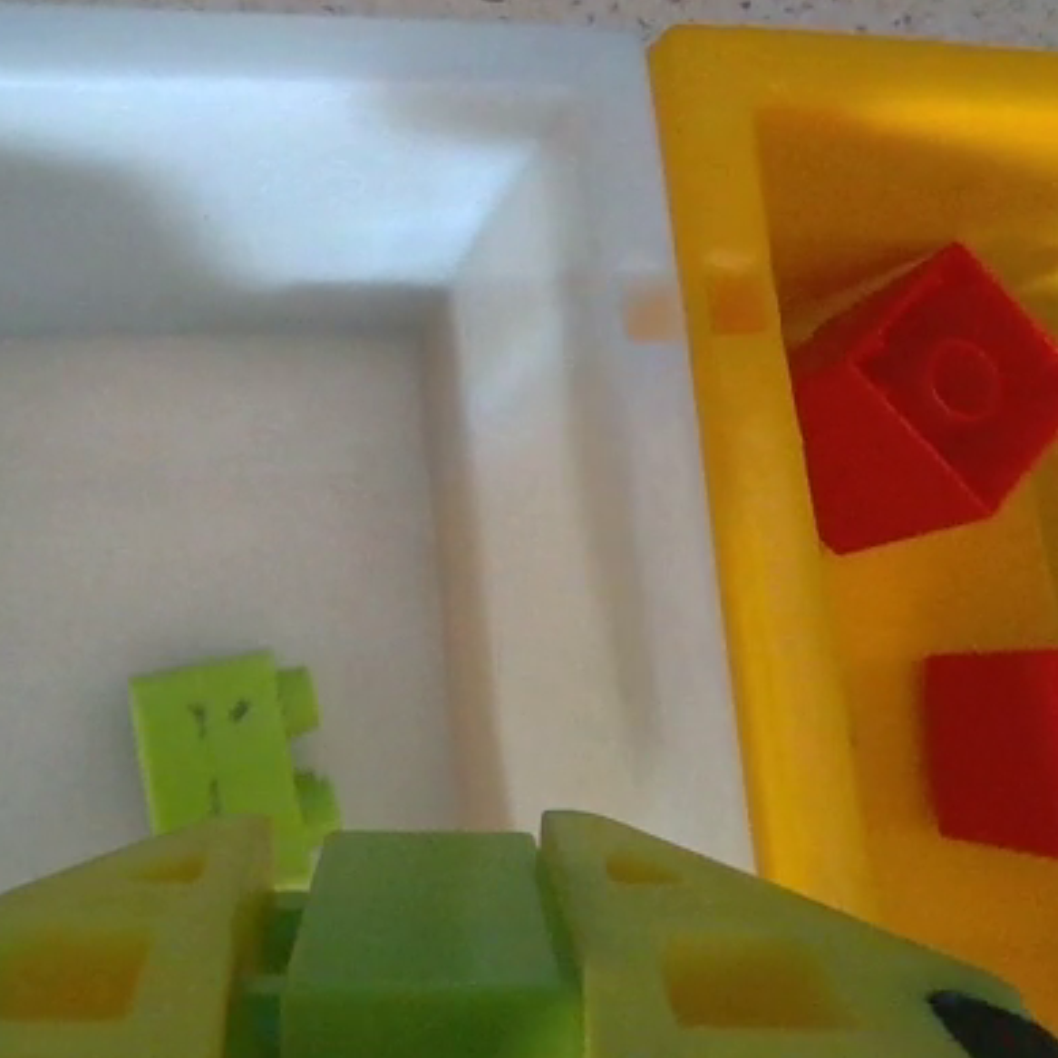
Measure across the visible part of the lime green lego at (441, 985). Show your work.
Actual span ≈ 1.9 cm
Opposite edges: (284, 985), (577, 985)
Span in pixels = 577 − 284 = 293 px
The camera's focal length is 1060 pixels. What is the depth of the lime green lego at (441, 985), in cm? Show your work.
Depth = focal length × actual span / span in pixels = 1060 × 1.9 / 293 = 6.9 cm
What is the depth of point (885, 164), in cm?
13.9
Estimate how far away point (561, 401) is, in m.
0.13
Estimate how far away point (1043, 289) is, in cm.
19.5
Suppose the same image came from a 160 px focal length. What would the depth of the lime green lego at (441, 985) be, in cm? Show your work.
Depth = focal length × actual span / span in pixels = 160 × 1.9 / 293 = 1.0 cm
